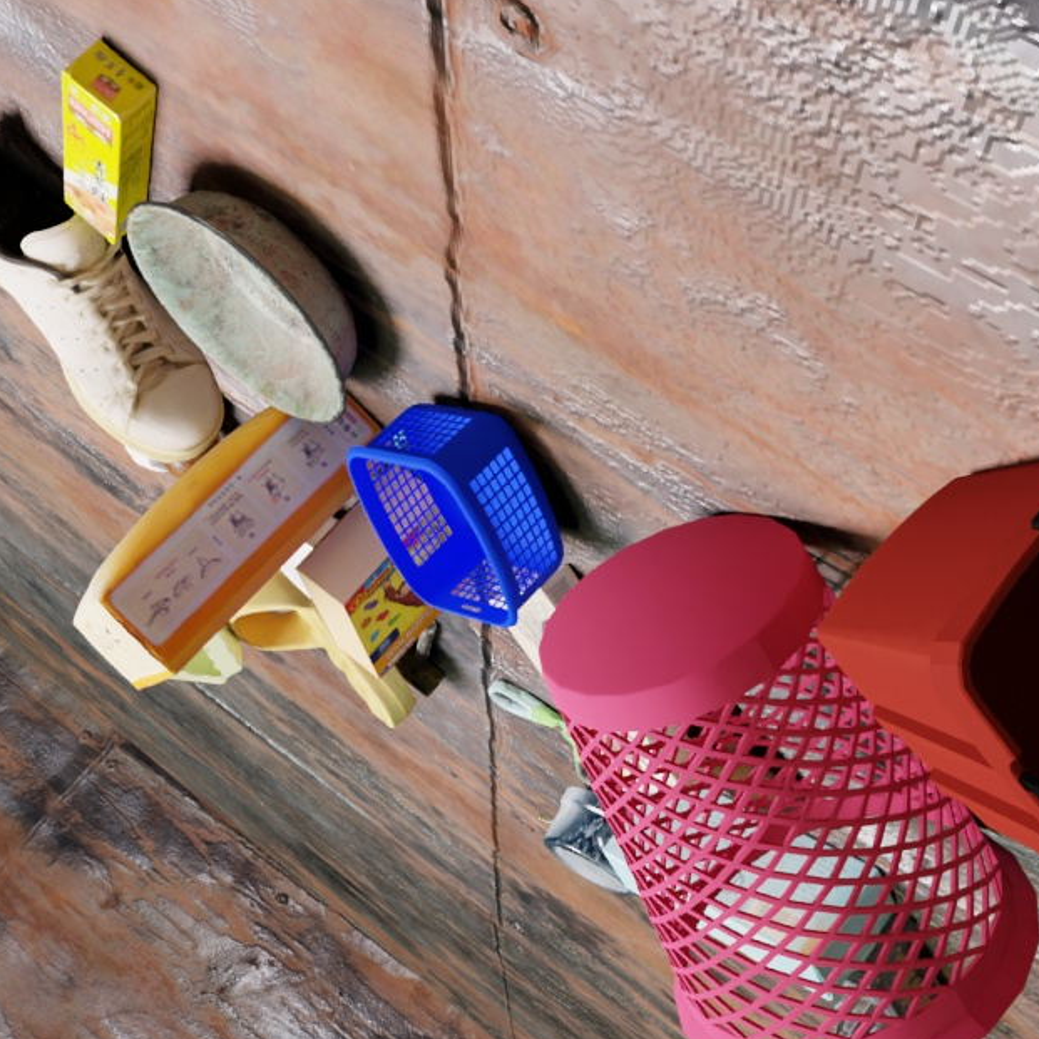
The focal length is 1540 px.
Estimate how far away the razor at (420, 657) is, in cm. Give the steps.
Opposite edges: (442, 625), (400, 673)
Real size across the line of sight ≈ 4.9 cm
Apparent size = √((442 - 400)² + (673 - 625)²) = 64 px
Distance = focal length · real size / apparent size = 1540 · 4.9 / 64 = 117.9 cm
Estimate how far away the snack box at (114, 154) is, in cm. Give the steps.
Opposite edges: (109, 45), (109, 243)
Real size across the line of sight ≈ 10.8 cm
Apparent size = 243 - 45 = 198 px
Distance = focal length · real size / apparent size = 1540 · 10.8 / 198 = 84.0 cm
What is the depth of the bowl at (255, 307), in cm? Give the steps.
Opposite edges: (154, 201), (331, 421)
Real size across the line of sight ≈ 15.4 cm
Apparent size = √((331 - 154)² + (421 - 201)²) = 282 px
Distance = focal length · real size / apparent size = 1540 · 15.4 / 282 = 84.1 cm
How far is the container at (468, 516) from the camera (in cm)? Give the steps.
Opposite edges: (405, 409), (516, 622)
Real size across the line of sight ≈ 12.9 cm
Apparent size = √((516 - 405)² + (622 - 409)²) = 240 px
Distance = focal length · real size / apparent size = 1540 · 12.9 / 240 = 82.8 cm
